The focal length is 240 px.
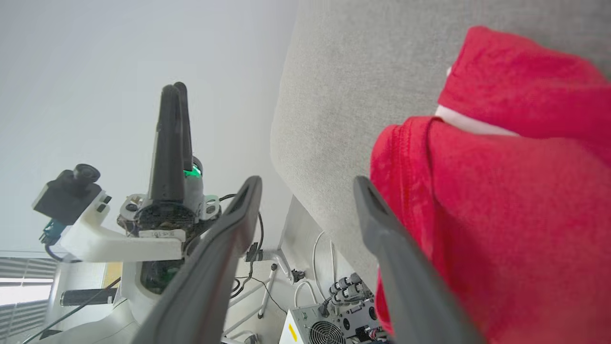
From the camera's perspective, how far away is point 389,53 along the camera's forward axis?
0.675 ft

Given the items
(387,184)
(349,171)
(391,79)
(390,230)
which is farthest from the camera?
(349,171)

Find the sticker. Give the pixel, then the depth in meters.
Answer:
(162, 234), 0.183 meters

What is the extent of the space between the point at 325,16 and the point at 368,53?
0.142m

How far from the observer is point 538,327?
0.356ft

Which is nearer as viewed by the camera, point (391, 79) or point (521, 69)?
point (521, 69)

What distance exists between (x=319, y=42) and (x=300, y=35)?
9.5cm

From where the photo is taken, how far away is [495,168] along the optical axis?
123 millimetres

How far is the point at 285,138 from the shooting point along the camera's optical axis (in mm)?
420

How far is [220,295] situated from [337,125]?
0.772 ft

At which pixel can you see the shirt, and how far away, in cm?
(501, 215), 12.1 cm

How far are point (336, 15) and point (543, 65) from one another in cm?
25.2

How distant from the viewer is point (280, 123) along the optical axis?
450 millimetres

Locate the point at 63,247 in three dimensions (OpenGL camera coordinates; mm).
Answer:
(-191, -63, -175)

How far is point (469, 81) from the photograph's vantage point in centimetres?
14.0

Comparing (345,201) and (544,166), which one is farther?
(345,201)

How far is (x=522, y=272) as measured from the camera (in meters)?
0.114

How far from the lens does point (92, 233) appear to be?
6.40 inches

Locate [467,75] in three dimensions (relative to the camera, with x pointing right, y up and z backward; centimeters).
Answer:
(10.0, 5.8, -14.1)
